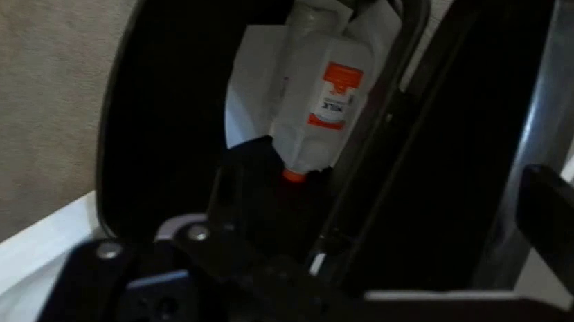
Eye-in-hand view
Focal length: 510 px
(1) Checking: how far is the raised lid at x=467, y=117 from my camera right now? (Unit: inches) A rough figure will do.
Solution: 15
(2) How far back from the lens is the milk jug at x=324, y=90? (Unit: inches) A rough figure will do.
Solution: 31
(3) Tell me how far into the scene the surface at x=283, y=57 sits, measured from the camera. (Unit: inches) A rough figure will do.
Solution: 36
(4) Range to the surface at x=434, y=11? (Unit: inches) A rough figure will do.
Solution: 39
(5) From the raised lid at x=467, y=117, how far is the milk jug at x=324, y=90? (Unit: inches) A rough figure will do.
Solution: 17
(6) What is the Euclidean distance between the surface at x=266, y=48 and the surface at x=22, y=307? (Unit: inches) A rough figure will do.
Solution: 22
(7) distance camera the surface at x=308, y=14
(Unit: inches) A rough figure will do.
Solution: 35
(8) Camera distance of the surface at x=22, y=307? (Unit: inches) A rough figure will do.
Solution: 22
